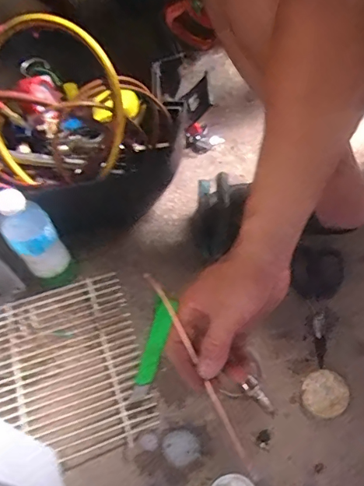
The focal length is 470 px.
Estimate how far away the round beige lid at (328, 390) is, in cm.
58.4
